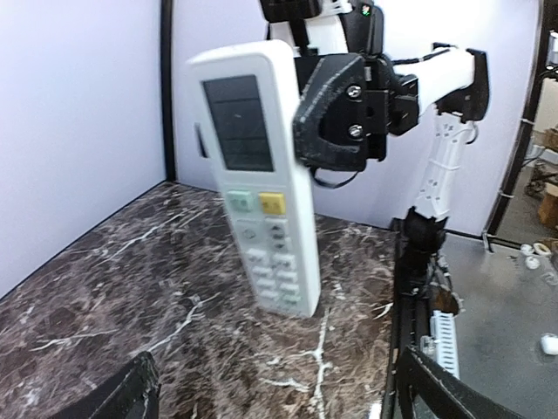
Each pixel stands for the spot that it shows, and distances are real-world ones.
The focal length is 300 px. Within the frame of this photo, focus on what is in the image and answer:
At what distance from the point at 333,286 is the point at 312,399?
24.0 centimetres

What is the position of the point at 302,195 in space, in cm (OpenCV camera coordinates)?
(1.2, -0.6, 11.9)

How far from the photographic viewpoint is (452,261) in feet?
2.062

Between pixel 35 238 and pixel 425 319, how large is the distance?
827mm

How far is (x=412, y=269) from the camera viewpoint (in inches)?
22.58

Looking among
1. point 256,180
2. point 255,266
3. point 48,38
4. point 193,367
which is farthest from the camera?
point 48,38

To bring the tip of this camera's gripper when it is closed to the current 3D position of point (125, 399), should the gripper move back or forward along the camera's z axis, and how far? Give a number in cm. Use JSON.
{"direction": "back", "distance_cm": 2.5}

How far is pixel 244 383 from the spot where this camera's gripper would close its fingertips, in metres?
0.338

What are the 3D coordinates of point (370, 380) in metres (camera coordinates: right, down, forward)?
(0.147, 0.250, 0.377)

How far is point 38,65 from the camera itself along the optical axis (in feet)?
1.448

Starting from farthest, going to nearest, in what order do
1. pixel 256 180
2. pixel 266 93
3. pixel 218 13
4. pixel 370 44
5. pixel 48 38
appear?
pixel 218 13, pixel 48 38, pixel 370 44, pixel 256 180, pixel 266 93

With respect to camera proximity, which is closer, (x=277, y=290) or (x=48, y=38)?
(x=277, y=290)

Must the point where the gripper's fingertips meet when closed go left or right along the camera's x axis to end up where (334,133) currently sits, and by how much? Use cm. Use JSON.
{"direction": "right", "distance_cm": 3.2}

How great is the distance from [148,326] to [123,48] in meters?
0.687

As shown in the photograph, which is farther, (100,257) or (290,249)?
(100,257)

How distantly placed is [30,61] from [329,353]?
0.782 metres

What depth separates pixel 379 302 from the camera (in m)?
0.519

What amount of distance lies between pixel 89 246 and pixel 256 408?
0.515 m

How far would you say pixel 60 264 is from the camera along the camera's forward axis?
53.6 centimetres

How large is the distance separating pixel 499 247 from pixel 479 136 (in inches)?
12.79

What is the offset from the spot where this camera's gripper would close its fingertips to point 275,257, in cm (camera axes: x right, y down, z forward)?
(0.0, -3.2, 4.7)

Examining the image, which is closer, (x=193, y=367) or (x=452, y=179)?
(x=193, y=367)

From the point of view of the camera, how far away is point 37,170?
51.0cm

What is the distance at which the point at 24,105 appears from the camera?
1.441 feet

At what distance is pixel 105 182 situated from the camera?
0.719 meters

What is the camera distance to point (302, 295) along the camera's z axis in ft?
0.500

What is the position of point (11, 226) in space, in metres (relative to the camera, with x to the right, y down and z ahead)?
(-0.545, 0.033, 0.462)
